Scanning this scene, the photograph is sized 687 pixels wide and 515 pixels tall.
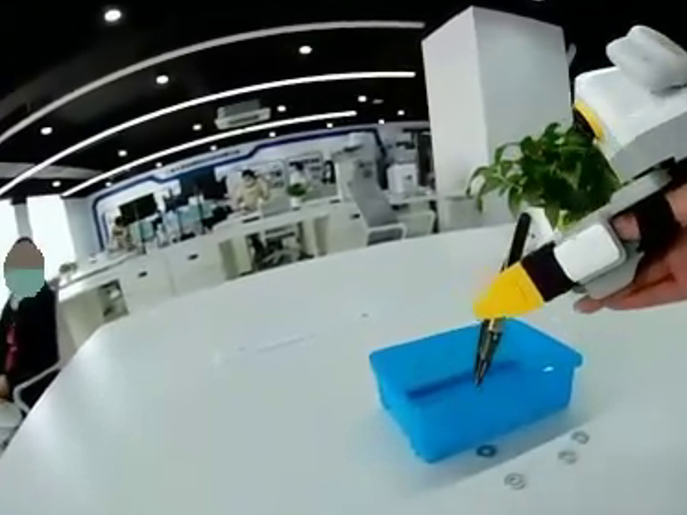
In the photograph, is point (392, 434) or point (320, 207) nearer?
point (392, 434)

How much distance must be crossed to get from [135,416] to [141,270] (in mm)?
2253

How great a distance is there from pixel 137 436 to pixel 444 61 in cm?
346.5

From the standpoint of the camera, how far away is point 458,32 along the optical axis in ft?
9.010

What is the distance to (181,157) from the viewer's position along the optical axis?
523.3cm

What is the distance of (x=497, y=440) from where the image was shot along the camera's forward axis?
27.8 cm

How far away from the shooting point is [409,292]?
698 mm

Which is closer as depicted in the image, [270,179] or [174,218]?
[174,218]

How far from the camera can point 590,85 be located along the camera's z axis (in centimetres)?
16.0

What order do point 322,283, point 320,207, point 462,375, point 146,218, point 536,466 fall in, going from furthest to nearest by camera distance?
point 146,218 → point 320,207 → point 322,283 → point 462,375 → point 536,466

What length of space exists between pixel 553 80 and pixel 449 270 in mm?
2898

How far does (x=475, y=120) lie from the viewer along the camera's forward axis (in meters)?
2.836

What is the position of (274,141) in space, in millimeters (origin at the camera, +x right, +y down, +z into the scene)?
(-1013, -1681, 5343)

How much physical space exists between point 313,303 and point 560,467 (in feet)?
1.817

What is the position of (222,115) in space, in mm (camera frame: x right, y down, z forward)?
(-1681, -2002, 4927)

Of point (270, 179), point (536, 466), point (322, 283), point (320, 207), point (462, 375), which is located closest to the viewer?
point (536, 466)

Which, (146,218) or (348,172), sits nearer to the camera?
(348,172)

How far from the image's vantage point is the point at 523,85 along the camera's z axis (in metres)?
2.714

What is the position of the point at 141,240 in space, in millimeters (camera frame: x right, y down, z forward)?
(-2630, -372, 4617)

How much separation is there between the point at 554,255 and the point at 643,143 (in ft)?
0.249

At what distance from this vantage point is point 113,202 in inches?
201.86

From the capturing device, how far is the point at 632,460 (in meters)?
0.211

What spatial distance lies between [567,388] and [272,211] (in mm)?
4267
